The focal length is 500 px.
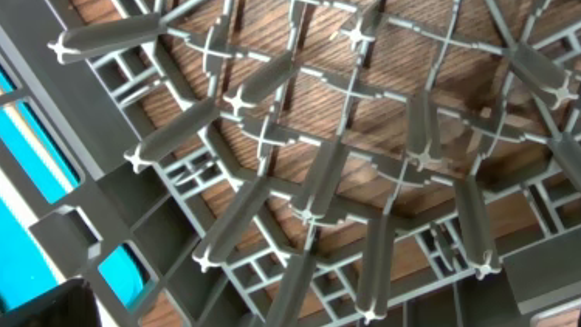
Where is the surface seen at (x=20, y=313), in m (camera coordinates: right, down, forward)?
(-0.041, 0.023, 0.082)

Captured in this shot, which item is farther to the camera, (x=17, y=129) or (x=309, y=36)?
(x=17, y=129)

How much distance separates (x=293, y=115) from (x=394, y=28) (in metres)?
0.07

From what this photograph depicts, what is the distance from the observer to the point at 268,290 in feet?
1.07

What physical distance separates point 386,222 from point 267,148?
0.257 ft

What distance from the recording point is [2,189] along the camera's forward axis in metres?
0.23

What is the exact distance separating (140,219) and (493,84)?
0.658 ft

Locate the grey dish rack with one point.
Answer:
(357,126)

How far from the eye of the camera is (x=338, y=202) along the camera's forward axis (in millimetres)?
295

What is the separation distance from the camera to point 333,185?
225 millimetres

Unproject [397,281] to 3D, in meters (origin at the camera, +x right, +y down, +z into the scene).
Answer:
(0.066, 0.071, 0.308)

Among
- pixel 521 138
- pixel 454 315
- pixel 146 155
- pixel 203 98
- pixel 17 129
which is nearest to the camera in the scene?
pixel 146 155

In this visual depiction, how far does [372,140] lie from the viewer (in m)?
0.28

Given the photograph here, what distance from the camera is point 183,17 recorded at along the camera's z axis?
27.5cm

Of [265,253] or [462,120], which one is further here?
[265,253]

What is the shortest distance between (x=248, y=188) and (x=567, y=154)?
162mm

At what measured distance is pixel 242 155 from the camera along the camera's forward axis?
0.30 meters

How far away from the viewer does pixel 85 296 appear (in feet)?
0.32
